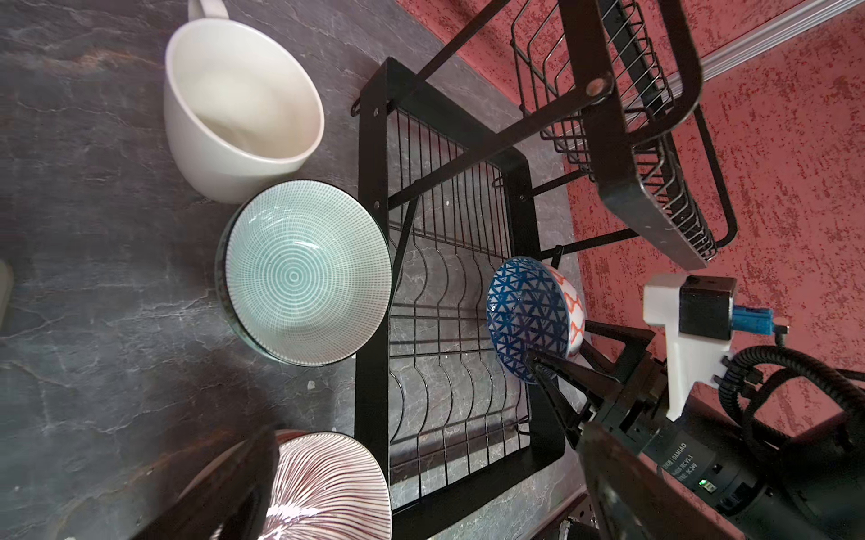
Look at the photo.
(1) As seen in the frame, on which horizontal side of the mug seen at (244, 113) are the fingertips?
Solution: Right
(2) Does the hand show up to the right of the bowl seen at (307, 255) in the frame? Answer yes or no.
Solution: Yes
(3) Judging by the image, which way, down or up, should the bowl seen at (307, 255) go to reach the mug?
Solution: Up
